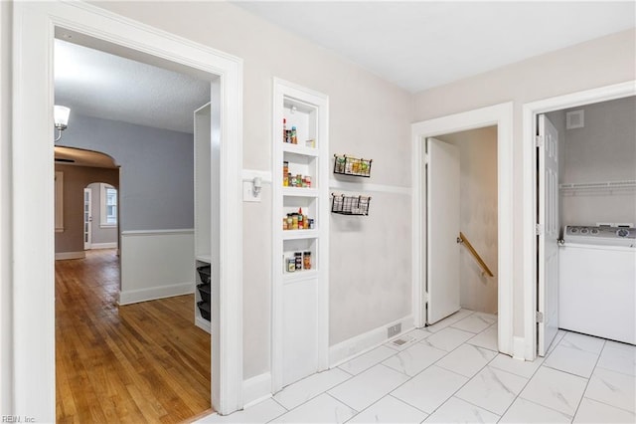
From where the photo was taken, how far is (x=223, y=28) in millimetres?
1930

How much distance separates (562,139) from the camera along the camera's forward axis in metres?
3.70

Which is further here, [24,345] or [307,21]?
[307,21]

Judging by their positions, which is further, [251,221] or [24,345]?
[251,221]

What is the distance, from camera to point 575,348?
284 cm

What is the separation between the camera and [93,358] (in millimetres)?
2693

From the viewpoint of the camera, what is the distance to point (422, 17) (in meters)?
2.09

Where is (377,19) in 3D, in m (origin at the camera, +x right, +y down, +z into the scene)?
(0.40, -1.29, 2.13)

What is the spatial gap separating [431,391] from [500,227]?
1.51 metres

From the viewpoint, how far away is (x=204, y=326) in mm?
3449

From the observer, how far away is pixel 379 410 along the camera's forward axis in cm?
195

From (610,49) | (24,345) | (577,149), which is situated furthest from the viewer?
(577,149)

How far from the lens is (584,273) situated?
10.3 ft

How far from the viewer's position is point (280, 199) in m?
2.19

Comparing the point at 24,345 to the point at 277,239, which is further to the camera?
the point at 277,239

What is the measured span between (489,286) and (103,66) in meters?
4.88

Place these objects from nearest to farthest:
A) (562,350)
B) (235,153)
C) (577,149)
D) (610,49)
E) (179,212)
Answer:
(235,153)
(610,49)
(562,350)
(577,149)
(179,212)

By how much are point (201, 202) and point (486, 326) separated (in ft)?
11.4

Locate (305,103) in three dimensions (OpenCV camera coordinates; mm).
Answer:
(-93, -817, 2383)

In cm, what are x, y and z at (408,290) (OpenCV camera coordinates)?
(96, 82, 335)

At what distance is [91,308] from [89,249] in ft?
24.3

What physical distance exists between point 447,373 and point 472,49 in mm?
2523

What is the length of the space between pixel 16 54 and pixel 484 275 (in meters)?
4.68
